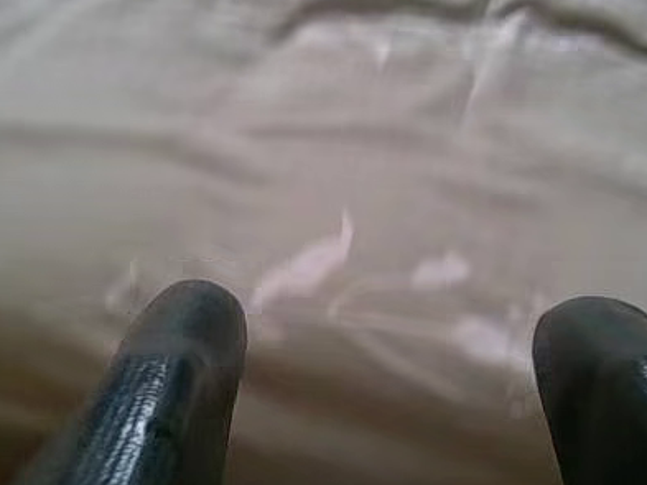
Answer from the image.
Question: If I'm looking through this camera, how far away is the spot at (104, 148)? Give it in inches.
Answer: 14.4 in.

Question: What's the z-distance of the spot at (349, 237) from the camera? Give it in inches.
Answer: 13.1 in.

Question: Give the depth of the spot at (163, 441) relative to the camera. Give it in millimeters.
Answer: 62 mm.

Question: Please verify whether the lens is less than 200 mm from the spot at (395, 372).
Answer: No.

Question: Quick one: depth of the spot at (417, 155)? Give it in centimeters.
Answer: 36.6 cm.

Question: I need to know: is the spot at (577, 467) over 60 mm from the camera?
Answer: Yes.

